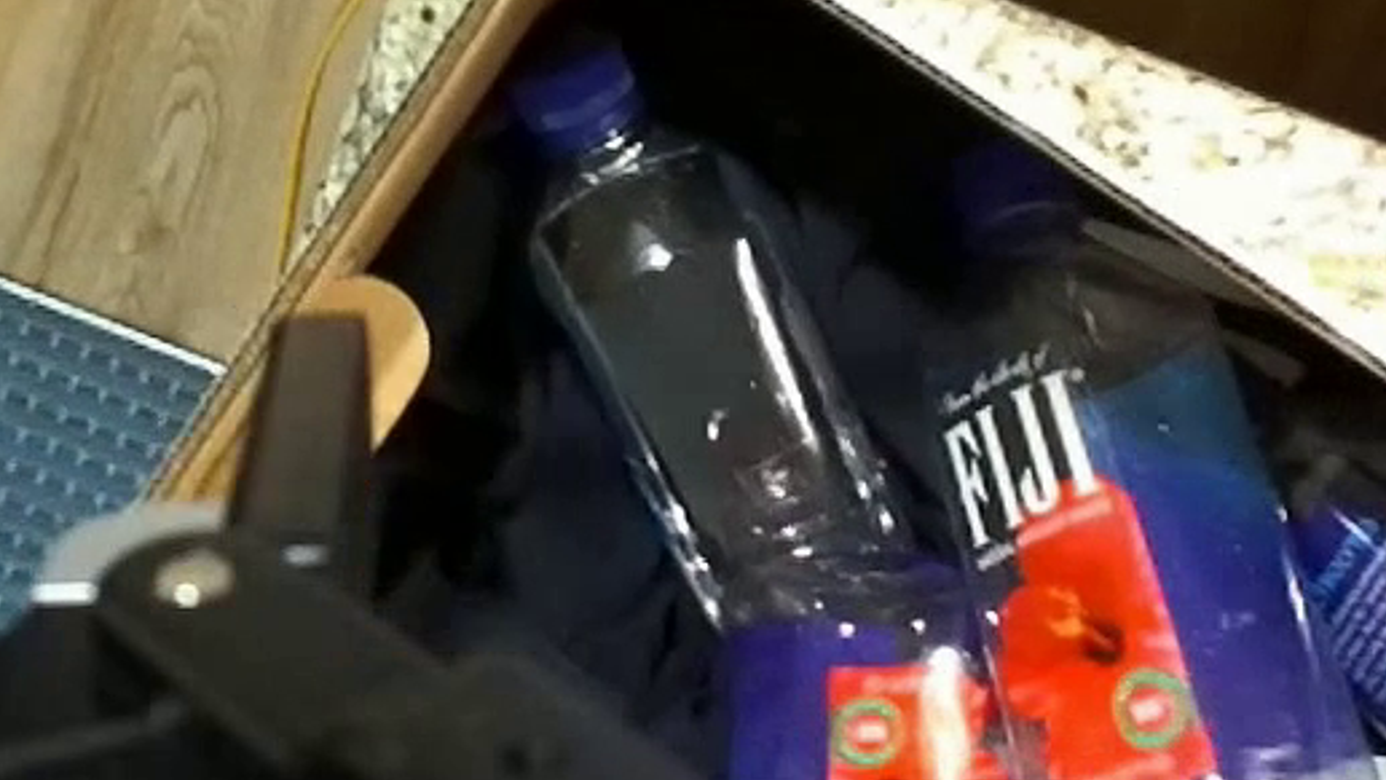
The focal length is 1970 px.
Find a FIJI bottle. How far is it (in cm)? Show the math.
Position in the image: (1100, 521)
Edge pixels: (969, 542), (1252, 442)
Size in pixels = sqrt((1252 - 969)**2 + (542 - 442)**2) = 300 px
Real size ~ 6.9 cm
Depth = focal length * real size / size in pixels = 1970 * 6.9 / 300 = 45.3 cm
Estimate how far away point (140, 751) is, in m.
0.110
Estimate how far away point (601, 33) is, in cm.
50.6
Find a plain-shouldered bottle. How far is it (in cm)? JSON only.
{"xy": [714, 365], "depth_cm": 50.5}
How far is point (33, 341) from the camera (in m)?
1.576
